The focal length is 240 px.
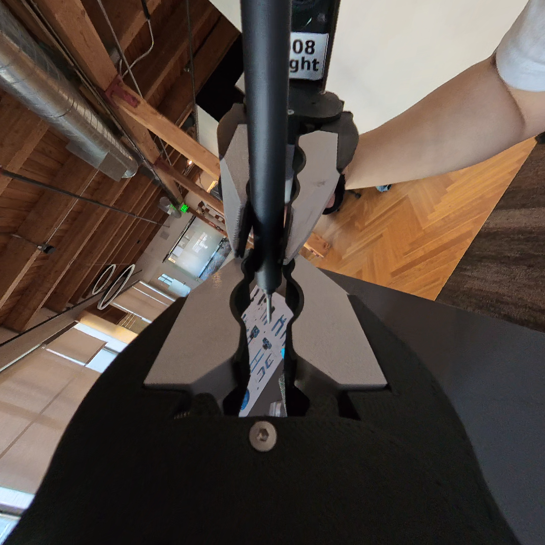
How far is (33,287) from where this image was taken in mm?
4235

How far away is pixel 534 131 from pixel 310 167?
28.9 cm

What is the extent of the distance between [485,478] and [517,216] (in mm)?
1885

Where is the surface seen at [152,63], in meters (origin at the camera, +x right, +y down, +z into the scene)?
(-1.652, -2.891, 3.245)

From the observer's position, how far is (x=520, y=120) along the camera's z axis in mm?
237

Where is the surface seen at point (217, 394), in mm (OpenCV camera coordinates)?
(-16, 37, 71)

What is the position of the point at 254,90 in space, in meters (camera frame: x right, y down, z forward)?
(-0.006, -0.062, 0.081)

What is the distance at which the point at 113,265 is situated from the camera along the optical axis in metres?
4.239

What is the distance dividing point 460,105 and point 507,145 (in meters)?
0.073

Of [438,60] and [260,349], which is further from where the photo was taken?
[438,60]

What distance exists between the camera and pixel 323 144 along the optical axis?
0.149 meters

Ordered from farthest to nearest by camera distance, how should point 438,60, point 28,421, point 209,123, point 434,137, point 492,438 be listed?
point 209,123
point 28,421
point 438,60
point 434,137
point 492,438

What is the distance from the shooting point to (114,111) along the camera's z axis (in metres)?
2.636

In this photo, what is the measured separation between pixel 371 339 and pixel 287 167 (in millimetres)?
148

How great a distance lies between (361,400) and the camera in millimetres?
61

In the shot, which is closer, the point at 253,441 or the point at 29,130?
the point at 253,441

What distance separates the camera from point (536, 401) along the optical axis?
6.57 inches

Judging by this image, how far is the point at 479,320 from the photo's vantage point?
224 mm

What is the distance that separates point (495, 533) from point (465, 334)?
0.235m

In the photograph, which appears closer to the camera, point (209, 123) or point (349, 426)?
point (349, 426)

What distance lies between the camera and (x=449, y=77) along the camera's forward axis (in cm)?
185.7

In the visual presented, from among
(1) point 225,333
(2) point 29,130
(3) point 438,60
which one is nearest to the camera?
(1) point 225,333

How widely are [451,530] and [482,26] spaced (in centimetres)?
254.5
